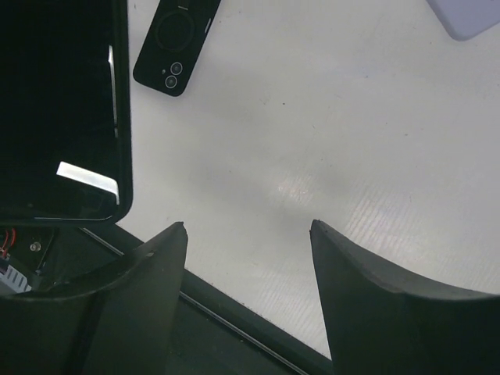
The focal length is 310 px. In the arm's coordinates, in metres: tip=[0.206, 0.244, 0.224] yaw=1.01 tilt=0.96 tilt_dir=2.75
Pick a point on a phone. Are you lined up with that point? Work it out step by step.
Phone: pixel (181, 23)
Where the gripper would land if lowered straight down: (291, 216)
Offset right in the image: about -0.132 m
Offset up in the image: about 0.239 m
Image right, in the arm's axes = (cos(yaw), sin(yaw)) = (cos(1.01), sin(1.01)) = (0.532, 0.847)
Image up, in the arm's axes = (-sin(yaw), cos(yaw)) = (-0.847, 0.532)
Move = offset right * image right + offset up * image up = -0.132 * (0.532, 0.847) + 0.239 * (-0.847, 0.532) = (-0.273, 0.015) m
Goal = tip + move = (0.206, 0.244) + (-0.273, 0.015) = (-0.067, 0.259) m
Length of the move = sqrt((-0.273)^2 + 0.015^2) = 0.273 m
Lined up (within 0.02 m)? 0.273 >= 0.02, so no
